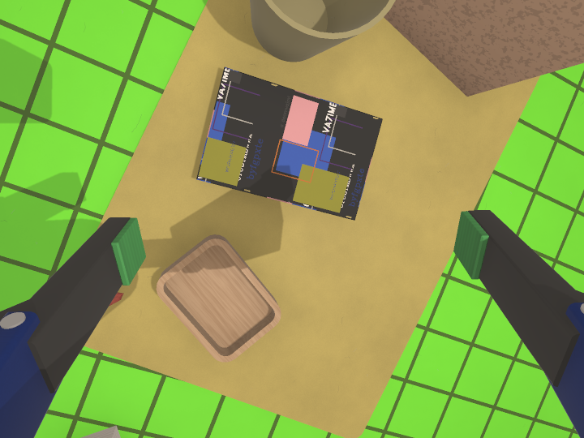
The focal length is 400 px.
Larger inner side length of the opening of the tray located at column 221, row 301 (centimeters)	7.3
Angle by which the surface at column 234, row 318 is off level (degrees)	0
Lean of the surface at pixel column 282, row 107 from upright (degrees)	90
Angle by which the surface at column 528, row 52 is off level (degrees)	90
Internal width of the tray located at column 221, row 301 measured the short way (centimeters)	5.1
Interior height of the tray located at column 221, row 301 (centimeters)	1.5
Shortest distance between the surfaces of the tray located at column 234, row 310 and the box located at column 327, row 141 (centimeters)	3.7
